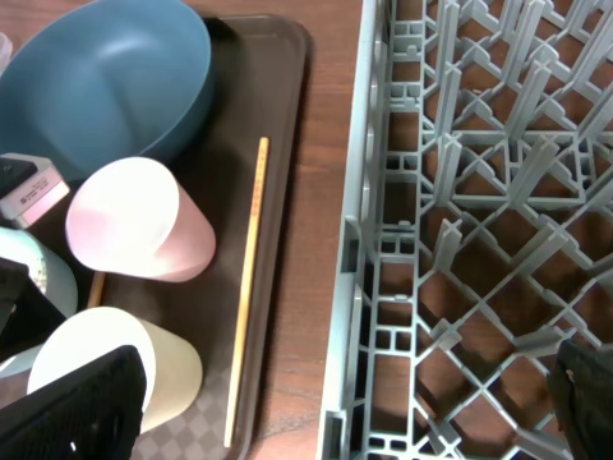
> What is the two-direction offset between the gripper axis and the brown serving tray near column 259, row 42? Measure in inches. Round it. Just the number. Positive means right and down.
(-3, -3)
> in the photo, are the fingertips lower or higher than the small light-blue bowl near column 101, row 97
Lower.
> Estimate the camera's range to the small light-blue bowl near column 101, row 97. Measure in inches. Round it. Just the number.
16
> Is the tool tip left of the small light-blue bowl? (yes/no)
No.
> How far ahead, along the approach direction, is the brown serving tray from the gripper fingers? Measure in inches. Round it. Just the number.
15
